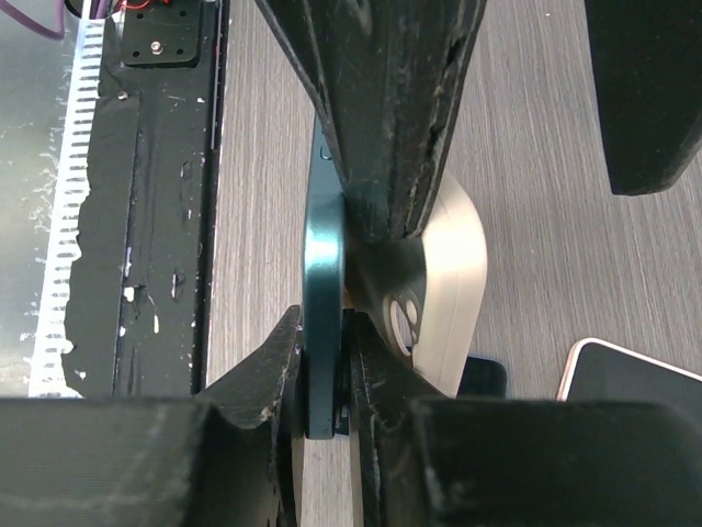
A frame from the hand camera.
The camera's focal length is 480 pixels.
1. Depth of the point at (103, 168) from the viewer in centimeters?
39.6 centimeters
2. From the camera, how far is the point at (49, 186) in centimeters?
39.4 centimeters
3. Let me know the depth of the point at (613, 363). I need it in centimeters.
34.1 centimeters
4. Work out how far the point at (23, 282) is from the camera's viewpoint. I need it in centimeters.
37.4 centimeters
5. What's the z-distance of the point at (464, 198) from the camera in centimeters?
9.1 centimeters
